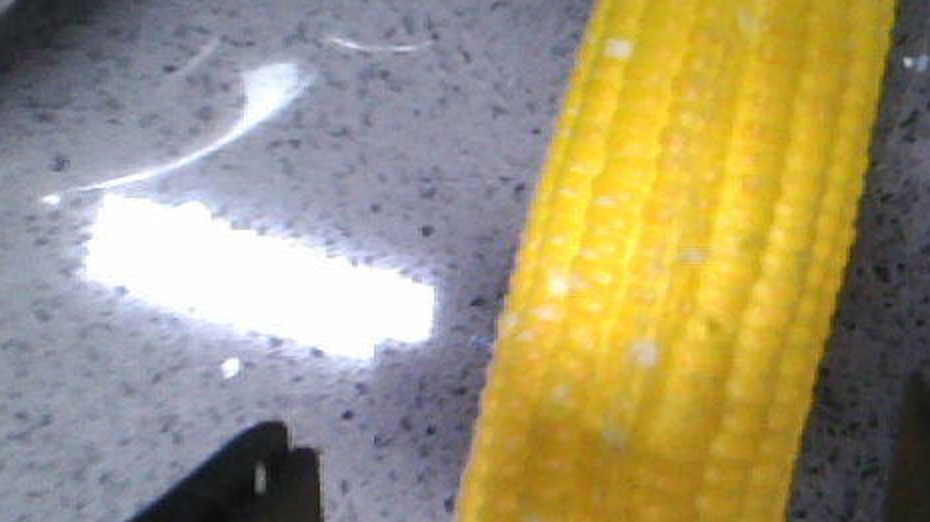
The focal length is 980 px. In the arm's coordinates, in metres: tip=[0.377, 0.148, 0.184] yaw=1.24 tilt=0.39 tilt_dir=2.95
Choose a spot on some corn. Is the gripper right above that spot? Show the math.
Corn: pixel (663, 325)
Where the gripper would land: (612, 449)
Gap right in the image ≈ 0.007 m
Gap up in the image ≈ 0.017 m
Image right, in the arm's axes = (cos(yaw), sin(yaw)) = (cos(1.24), sin(1.24)) = (0.325, 0.946)
Image up, in the arm's axes = (-sin(yaw), cos(yaw)) = (-0.946, 0.325)
Move = gap right * image right + gap up * image up = 0.007 * (0.325, 0.946) + 0.017 * (-0.946, 0.325) = (-0.014, 0.012) m
Goal = tip + move = (0.377, 0.148) + (-0.014, 0.012) = (0.363, 0.160) m
Distance to move = sqrt((-0.014)^2 + 0.012^2) = 0.018 m
Lined up (within 0.02 m)? 0.018 < 0.02, so yes
